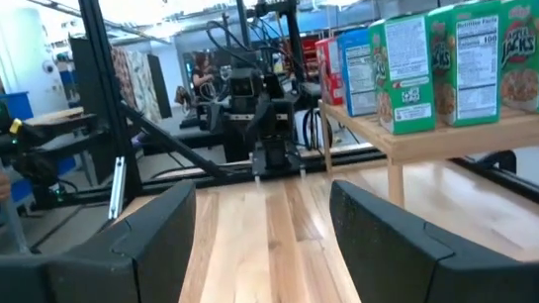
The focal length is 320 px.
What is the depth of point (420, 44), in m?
0.32
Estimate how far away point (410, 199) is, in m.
0.56
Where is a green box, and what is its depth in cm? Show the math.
Pixel: (465, 33)
Endpoints: (463, 3), (470, 124)
Size in the image = √((470 − 463)² + (124 − 3)²) = 121 px
True size ≈ 12.2 cm
Depth = focal length × true size ÷ size in the image = 320 × 12.2 ÷ 121 = 32.3 cm
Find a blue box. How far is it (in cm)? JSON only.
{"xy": [353, 42], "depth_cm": 45.7}
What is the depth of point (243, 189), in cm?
73.8
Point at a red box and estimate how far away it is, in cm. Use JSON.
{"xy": [328, 57], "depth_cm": 59.3}
